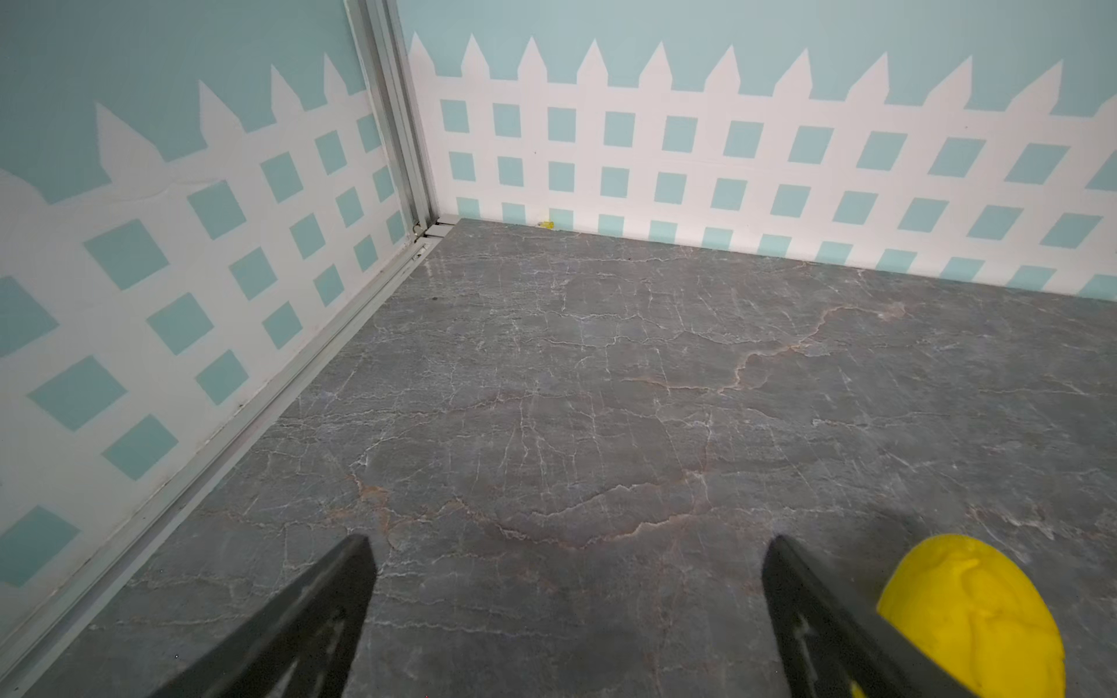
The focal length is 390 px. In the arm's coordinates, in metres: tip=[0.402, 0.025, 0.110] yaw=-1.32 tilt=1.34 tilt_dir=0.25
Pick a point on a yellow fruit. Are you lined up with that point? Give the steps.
Yellow fruit: at (963, 604)
Going straight down, the gripper lands at: (557, 675)
Error right in the picture ≈ 0.150 m
Error up in the picture ≈ 0.010 m
Picture right, in the arm's axes = (cos(yaw), sin(yaw)) = (cos(-1.32), sin(-1.32)) = (0.248, -0.969)
Picture up, in the arm's axes = (-sin(yaw), cos(yaw)) = (0.969, 0.248)
Move = error right × picture right + error up × picture up = 0.150 × (0.248, -0.969) + 0.010 × (0.969, 0.248) = (0.047, -0.143) m
Target = tip + move = (0.402, 0.025) + (0.047, -0.143) = (0.449, -0.118) m
Length of the move = √(0.047² + (-0.143)²) = 0.151 m
Lined up (within 0.02 m)? 0.151 ≥ 0.02, so no
